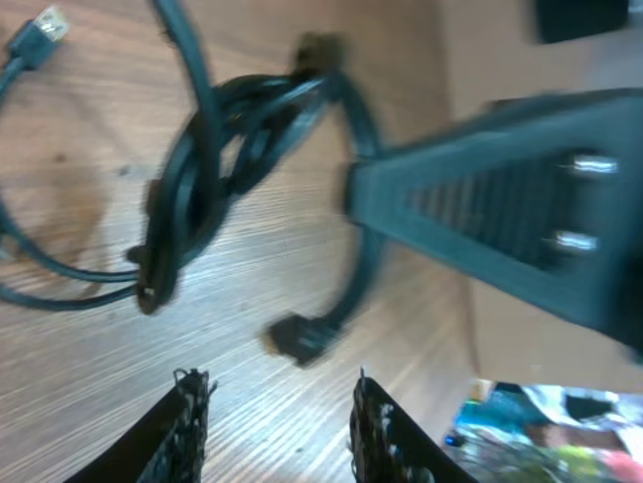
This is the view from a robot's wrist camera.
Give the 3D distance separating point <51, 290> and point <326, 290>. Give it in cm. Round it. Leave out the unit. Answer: 27
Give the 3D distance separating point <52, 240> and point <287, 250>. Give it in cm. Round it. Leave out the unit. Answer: 21
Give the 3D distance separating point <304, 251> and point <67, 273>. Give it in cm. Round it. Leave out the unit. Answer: 23
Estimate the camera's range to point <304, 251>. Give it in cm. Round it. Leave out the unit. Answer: 42
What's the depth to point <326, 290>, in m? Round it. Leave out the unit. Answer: 0.44
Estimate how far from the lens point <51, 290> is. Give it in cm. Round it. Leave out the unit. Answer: 22
